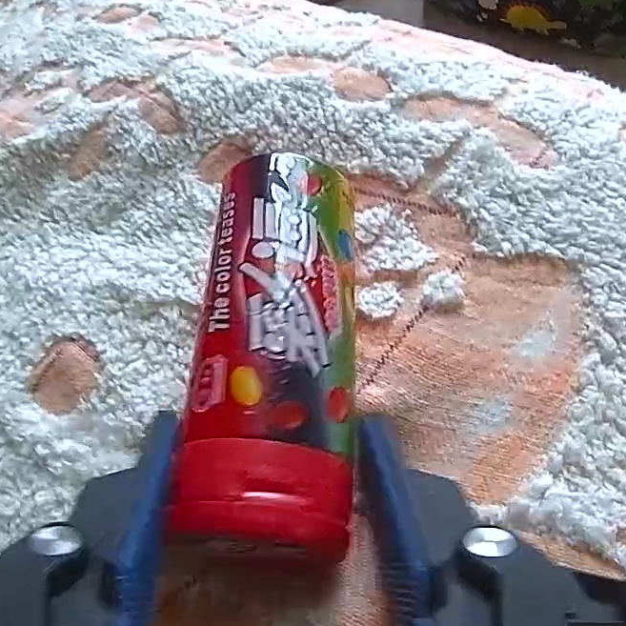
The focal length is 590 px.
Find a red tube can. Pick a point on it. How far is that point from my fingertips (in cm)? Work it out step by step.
Where the fingertips would meet: pixel (277, 447), depth ≈ 12.9 cm
Red tube can: pixel (267, 454), depth ≈ 9.8 cm
Ahead = object depth − fingertip depth = 9.8 − 12.9 = -3.1 cm
Right of the fingertips ≈ -0.2 cm
Down from the fingertips ≈ -0.8 cm
Distance = √(ahead² + right² + down²) = √((-3.1)² + (-0.2)² + (-0.8)²) = 3.2 cm
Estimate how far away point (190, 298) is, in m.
0.155
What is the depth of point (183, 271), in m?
0.162
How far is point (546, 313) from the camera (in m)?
0.124
